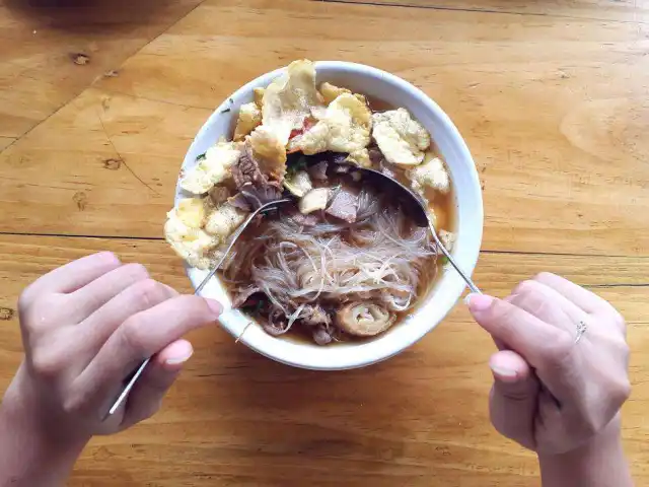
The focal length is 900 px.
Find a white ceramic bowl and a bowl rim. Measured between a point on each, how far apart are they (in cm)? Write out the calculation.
White ceramic bowl: pixel (461, 247), depth: about 52.9 cm
Bowl rim: pixel (363, 347), depth: about 52.0 cm
Difference in the image plane: about 8.3 cm
Depth difference = 52.9 - 52.0 = 0.9 cm
Total distance = sqrt(difference in the image plane^2 + depth difference^2) = sqrt(8.3^2 + 0.9^2) = 8.3 cm
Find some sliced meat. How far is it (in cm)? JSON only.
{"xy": [247, 169], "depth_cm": 50.9}
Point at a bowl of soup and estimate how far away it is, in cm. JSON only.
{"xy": [330, 218], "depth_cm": 54.6}
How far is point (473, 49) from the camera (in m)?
0.59
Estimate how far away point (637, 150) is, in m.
0.60
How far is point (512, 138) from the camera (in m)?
0.59
